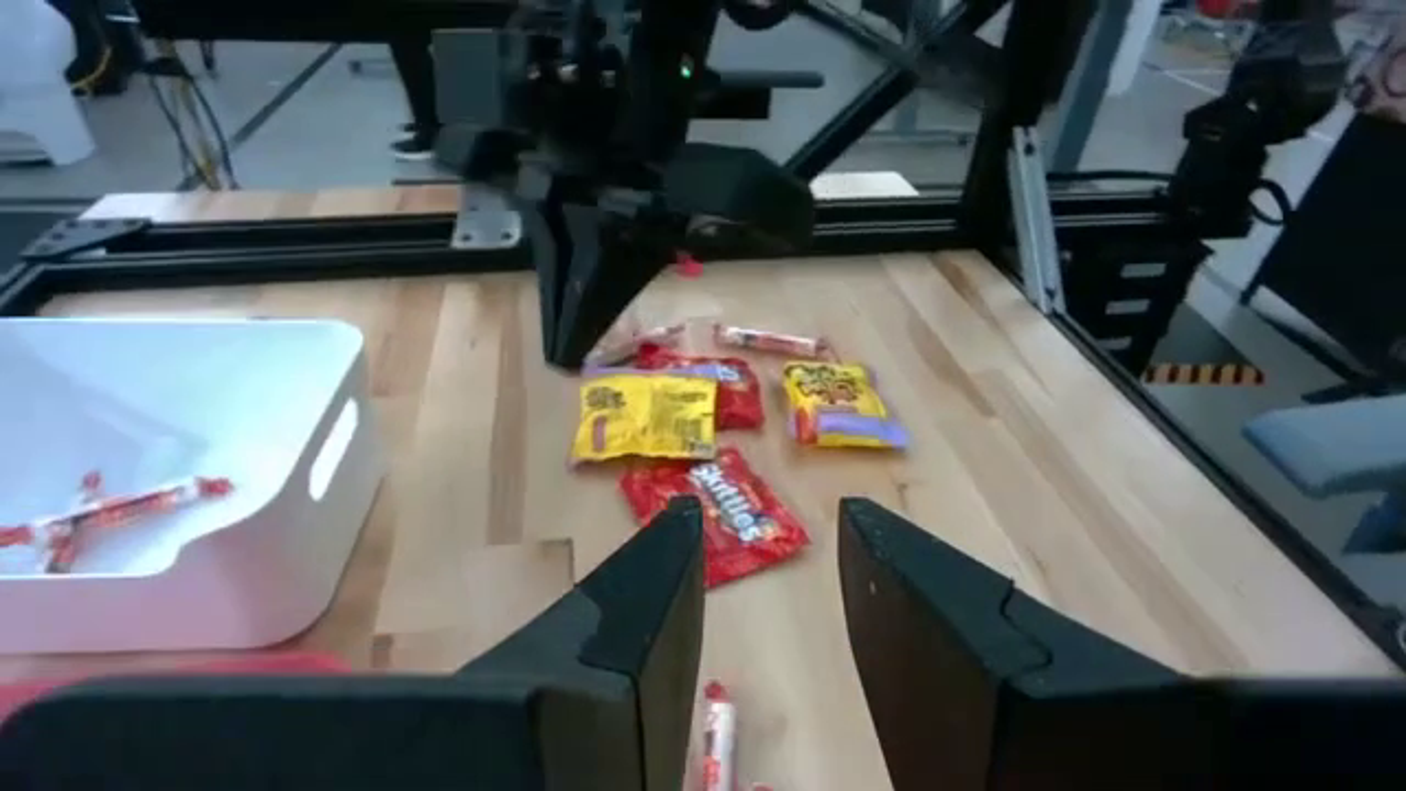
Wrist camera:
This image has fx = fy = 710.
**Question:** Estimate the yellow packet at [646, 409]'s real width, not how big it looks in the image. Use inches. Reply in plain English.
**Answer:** Somewhere near 3.0 inches.

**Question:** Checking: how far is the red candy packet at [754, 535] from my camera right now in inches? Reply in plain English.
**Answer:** It's 14.1 inches away.

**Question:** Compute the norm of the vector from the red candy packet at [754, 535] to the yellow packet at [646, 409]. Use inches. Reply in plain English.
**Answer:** Estimated: 4.2 inches.

